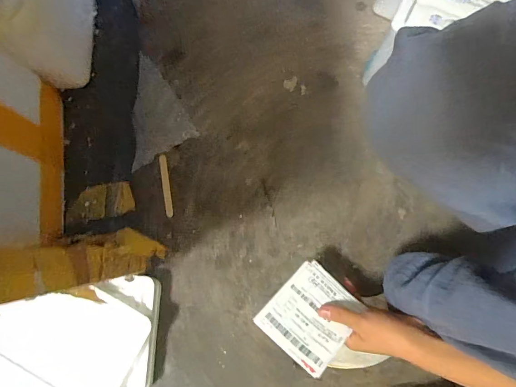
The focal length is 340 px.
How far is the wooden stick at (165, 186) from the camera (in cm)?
60.1
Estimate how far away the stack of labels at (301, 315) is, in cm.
45.4
